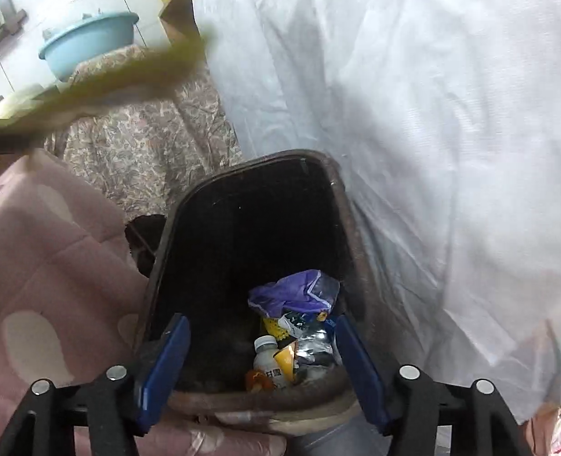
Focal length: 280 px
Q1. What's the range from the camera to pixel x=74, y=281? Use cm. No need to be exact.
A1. 21

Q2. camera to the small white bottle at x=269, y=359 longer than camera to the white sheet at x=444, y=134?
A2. Yes.

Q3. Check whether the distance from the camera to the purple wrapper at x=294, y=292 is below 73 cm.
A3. Yes.

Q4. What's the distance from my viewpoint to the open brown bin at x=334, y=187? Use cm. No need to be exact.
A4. 28

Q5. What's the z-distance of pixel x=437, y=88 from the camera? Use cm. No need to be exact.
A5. 12

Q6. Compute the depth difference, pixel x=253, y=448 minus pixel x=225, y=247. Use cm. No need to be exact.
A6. -13

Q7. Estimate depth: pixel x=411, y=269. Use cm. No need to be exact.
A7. 20

